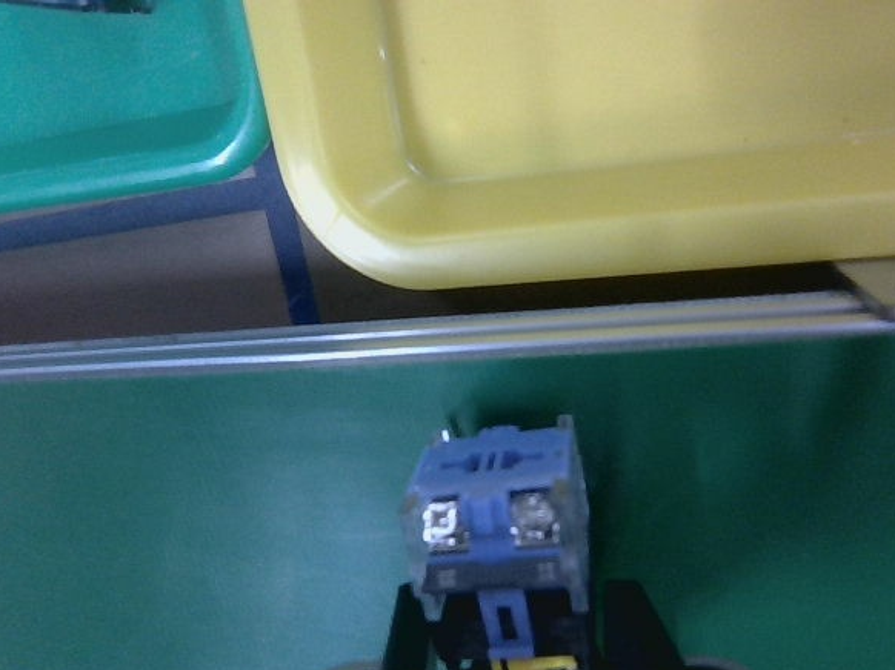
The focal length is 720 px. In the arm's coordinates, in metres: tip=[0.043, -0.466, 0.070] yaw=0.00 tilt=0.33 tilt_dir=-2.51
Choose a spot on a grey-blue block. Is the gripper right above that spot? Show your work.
Grey-blue block: pixel (499, 515)
Going straight down, the gripper lands at: (517, 626)
Offset right in the picture ≈ 0.003 m
Offset up in the picture ≈ 0.043 m
Picture right, in the arm's axes = (cos(yaw), sin(yaw)) = (cos(0.00), sin(0.00)) = (1.000, 0.000)
Picture up, in the arm's axes = (-sin(yaw), cos(yaw)) = (0.000, 1.000)
Move = offset right × picture right + offset up × picture up = 0.003 × (1.000, 0.000) + 0.043 × (0.000, 1.000) = (0.003, 0.043) m
Goal = tip + move = (0.043, -0.466) + (0.003, 0.043) = (0.046, -0.423) m
Length of the move = √(0.003² + 0.043²) = 0.043 m
Lined up (within 0.02 m)? 0.043 ≥ 0.02, so no
